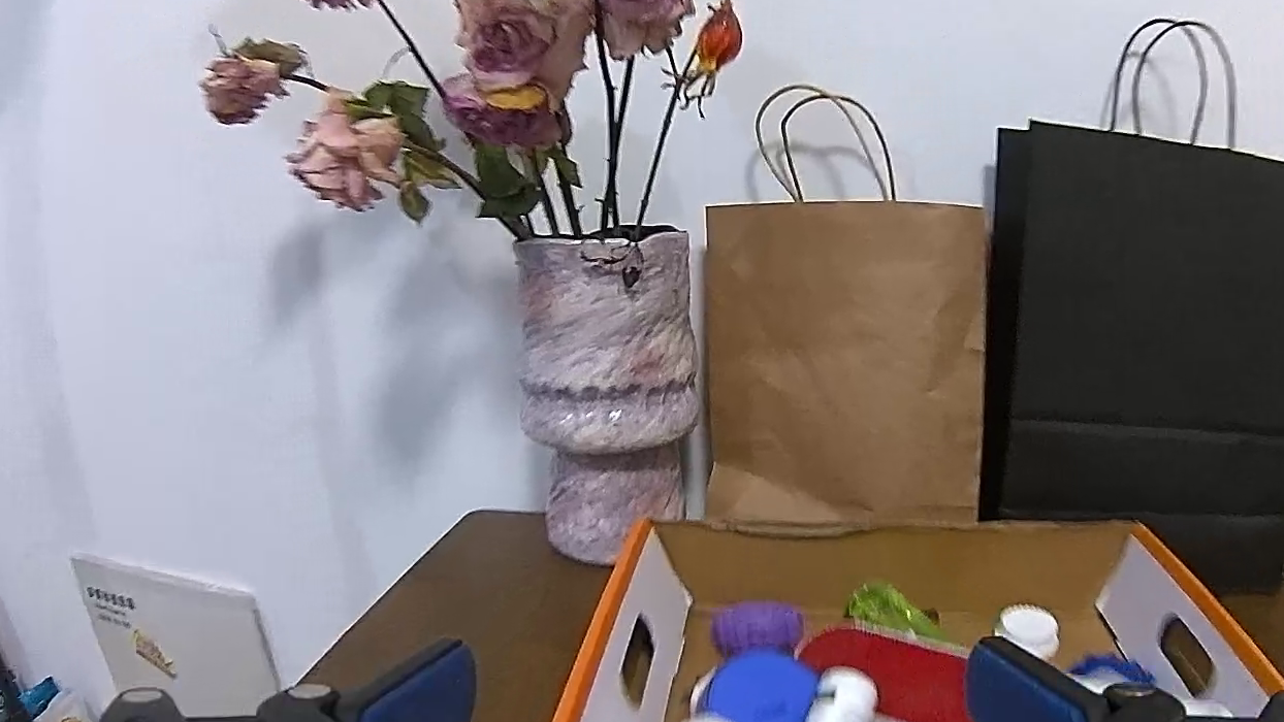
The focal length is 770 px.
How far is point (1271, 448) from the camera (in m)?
0.457
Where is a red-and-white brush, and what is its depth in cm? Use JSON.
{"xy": [893, 680], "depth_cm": 35.5}
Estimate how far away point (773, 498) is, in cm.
57.5
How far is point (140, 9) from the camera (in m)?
0.572
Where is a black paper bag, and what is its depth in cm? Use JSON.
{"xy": [1161, 345], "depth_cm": 45.7}
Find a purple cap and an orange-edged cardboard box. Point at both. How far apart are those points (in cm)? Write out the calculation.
Purple cap: at (756, 625), depth ≈ 43.0 cm
Orange-edged cardboard box: at (606, 623), depth ≈ 36.0 cm
Difference in the image plane ≈ 7.6 cm
Depth difference = 43.0 − 36.0 = 7.0 cm
Distance = √(difference in the image plane² + depth difference²) = √(7.6² + 7.0²) = 10.3 cm
